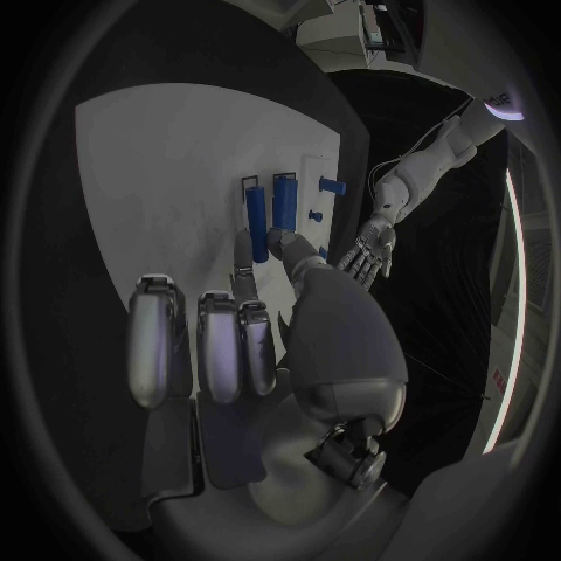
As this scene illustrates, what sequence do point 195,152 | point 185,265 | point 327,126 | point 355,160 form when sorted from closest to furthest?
1. point 195,152
2. point 185,265
3. point 327,126
4. point 355,160

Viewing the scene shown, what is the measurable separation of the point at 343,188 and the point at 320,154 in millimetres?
67

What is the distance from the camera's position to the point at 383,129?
815mm

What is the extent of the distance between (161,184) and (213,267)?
76 millimetres

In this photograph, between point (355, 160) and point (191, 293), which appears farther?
point (355, 160)

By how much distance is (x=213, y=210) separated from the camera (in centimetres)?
12.6

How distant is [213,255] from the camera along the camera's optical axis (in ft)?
0.459

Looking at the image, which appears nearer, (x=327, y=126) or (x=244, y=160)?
(x=244, y=160)

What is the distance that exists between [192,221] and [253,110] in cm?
10.7

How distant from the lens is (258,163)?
14.8cm

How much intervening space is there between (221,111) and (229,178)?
5.0 centimetres

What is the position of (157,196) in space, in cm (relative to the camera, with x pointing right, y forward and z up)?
(-8.4, 8.5, 4.7)

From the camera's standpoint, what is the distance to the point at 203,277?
0.453 feet

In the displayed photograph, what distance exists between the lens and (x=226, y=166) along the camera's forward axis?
0.122 m

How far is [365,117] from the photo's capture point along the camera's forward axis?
0.864 metres

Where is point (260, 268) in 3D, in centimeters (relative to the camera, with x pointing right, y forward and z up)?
(-2.1, 19.9, 1.2)

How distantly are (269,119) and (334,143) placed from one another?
0.662ft

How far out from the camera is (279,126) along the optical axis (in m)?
0.152

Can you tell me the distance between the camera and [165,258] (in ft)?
0.339

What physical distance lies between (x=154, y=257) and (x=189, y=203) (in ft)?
0.141

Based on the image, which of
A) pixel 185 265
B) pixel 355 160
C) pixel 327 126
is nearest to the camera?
pixel 185 265

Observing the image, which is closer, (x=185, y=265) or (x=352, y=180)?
(x=185, y=265)

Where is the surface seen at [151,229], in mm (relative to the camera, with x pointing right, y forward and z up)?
(-89, 89, 29)
